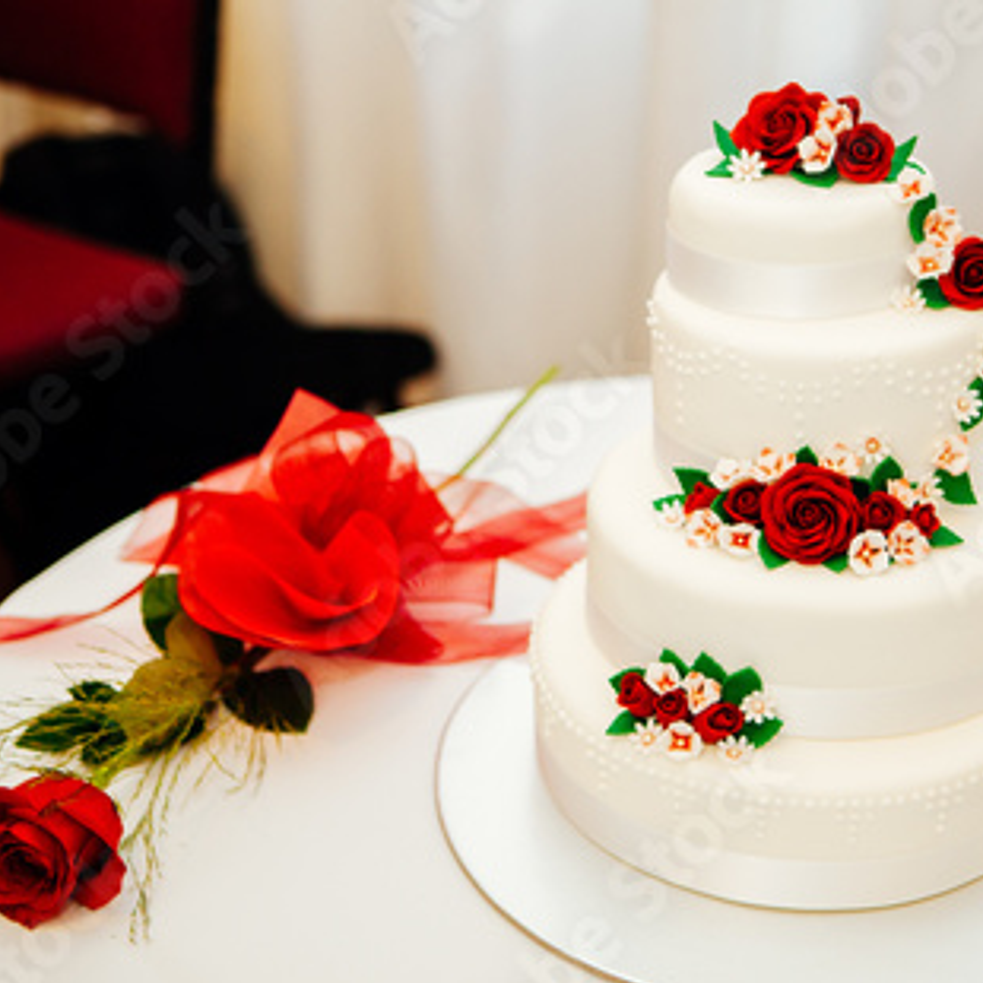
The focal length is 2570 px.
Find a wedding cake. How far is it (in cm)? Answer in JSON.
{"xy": [816, 543], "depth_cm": 127.7}
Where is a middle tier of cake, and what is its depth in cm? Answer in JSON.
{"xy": [832, 613], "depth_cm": 128.1}
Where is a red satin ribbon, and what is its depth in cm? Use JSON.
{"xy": [334, 534], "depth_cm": 154.7}
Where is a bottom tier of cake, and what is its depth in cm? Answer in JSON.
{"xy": [803, 787], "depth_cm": 130.0}
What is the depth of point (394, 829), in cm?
141.9
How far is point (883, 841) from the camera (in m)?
1.315
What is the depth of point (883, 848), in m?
1.318
